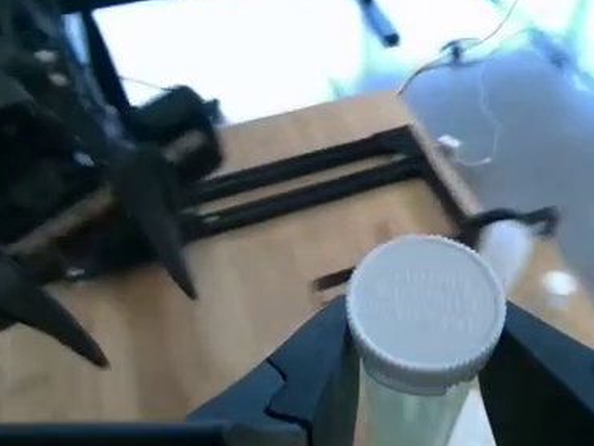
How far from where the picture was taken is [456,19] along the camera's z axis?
249.3 cm

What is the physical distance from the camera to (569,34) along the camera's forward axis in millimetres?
2351

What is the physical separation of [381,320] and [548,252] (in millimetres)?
375

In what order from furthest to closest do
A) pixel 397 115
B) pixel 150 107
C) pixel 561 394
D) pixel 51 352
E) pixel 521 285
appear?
1. pixel 397 115
2. pixel 51 352
3. pixel 521 285
4. pixel 150 107
5. pixel 561 394

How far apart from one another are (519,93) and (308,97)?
90.7cm

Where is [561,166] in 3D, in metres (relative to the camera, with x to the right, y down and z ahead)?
(0.992, -0.214, 1.817)

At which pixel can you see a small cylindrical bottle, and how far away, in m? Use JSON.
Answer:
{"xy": [422, 356], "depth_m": 0.077}

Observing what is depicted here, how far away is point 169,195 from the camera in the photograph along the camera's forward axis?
299 mm

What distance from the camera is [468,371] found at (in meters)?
0.078

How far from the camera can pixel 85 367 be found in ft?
1.789

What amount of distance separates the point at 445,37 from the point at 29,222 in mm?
2453

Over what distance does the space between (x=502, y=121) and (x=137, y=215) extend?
6.495ft

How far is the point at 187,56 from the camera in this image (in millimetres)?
2435

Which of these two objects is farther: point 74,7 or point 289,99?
point 289,99

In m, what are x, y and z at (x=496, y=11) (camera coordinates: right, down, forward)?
(1.015, -1.081, 2.516)

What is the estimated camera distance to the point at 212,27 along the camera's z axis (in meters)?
2.581

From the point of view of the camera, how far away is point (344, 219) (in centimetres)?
63.8

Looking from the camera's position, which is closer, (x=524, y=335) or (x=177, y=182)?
(x=524, y=335)
